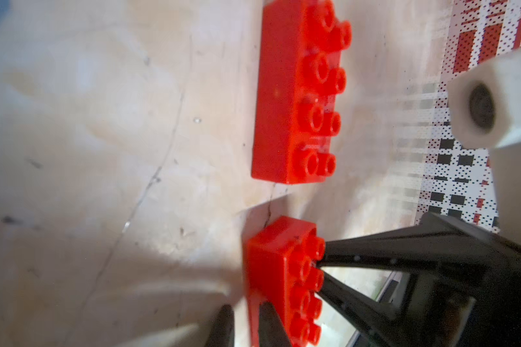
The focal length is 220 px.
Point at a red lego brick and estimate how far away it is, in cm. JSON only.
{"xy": [304, 37], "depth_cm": 7.4}
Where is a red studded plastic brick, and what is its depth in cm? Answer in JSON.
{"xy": [283, 252], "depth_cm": 8.6}
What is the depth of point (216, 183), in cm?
7.9
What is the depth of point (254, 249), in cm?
9.3
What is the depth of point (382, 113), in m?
0.205
